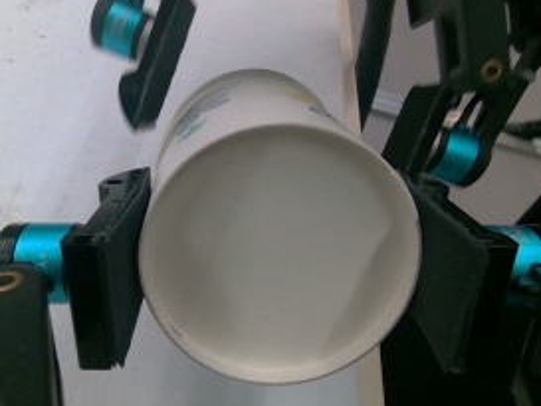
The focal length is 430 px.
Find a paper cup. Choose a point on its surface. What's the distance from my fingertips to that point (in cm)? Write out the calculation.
Where the fingertips would meet: at (266, 224), depth ~ 11.4 cm
Paper cup: at (280, 242), depth ~ 8.2 cm
Ahead = object depth - fingertip depth = 8.2 - 11.4 = -3.2 cm
Right of the fingertips ~ 0.0 cm
Down from the fingertips ~ 0.1 cm
Distance = sqrt(ahead**2 + right**2 + down**2) = sqrt((-3.2)**2 + 0.0**2 + 0.1**2) = 3.2 cm
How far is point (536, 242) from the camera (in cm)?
7.8
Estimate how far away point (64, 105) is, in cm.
23.9
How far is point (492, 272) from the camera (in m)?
0.070
